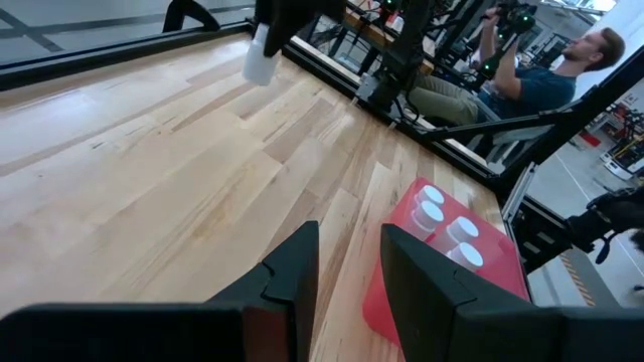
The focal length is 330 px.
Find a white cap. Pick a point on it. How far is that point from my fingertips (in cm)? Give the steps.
Where the fingertips would meet: pixel (354, 240), depth ≈ 11.0 cm
White cap: pixel (464, 230), depth ≈ 44.5 cm
Forward = object depth - fingertip depth = 44.5 - 11.0 = 33.5 cm
Right of the fingertips ≈ 18.2 cm
Down from the fingertips ≈ 4.6 cm
Straight-line distance = sqrt(forward^2 + right^2 + down^2) = sqrt(33.5^2 + 18.2^2 + 4.6^2) = 38.4 cm
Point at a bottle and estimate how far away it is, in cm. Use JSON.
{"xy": [260, 65], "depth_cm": 43.2}
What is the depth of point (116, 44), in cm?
46.2
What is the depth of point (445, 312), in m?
0.062
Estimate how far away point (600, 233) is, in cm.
80.5
